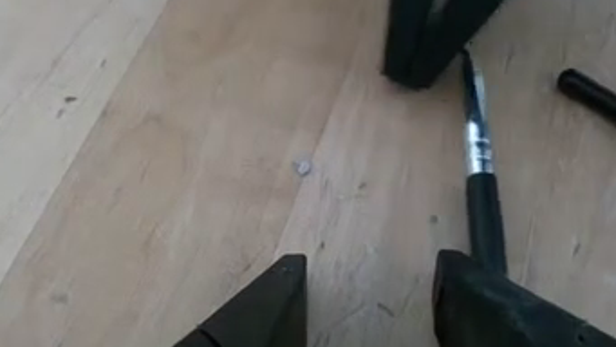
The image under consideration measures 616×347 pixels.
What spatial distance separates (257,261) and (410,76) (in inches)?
2.03

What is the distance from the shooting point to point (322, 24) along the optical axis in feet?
0.447

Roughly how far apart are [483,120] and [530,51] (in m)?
0.025

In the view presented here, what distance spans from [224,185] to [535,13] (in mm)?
85

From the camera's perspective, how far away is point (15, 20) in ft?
0.445

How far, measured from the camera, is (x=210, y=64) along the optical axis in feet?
0.430

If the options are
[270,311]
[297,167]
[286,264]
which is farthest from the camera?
[297,167]

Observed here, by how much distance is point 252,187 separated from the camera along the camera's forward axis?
119 mm

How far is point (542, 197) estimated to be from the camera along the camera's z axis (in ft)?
0.390

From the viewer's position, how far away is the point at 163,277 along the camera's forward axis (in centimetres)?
11.2

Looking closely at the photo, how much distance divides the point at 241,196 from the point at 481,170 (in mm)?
49

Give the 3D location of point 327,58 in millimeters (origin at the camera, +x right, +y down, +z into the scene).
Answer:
(5, -26, 132)

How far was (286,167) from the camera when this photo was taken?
12.1 cm

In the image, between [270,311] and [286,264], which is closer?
[270,311]

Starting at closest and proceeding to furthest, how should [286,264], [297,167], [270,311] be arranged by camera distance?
[270,311] < [286,264] < [297,167]

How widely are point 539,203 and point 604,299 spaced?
22 mm

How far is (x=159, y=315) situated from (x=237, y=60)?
0.058 meters

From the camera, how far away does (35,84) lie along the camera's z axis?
0.129 metres

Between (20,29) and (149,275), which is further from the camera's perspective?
(20,29)

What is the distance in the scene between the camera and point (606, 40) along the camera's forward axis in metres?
0.136

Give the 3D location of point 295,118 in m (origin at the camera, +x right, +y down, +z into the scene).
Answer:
(-0.003, -0.012, 0.126)

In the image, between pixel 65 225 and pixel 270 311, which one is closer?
pixel 270 311

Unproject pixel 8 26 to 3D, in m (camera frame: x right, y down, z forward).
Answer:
(-0.069, -0.034, 0.135)
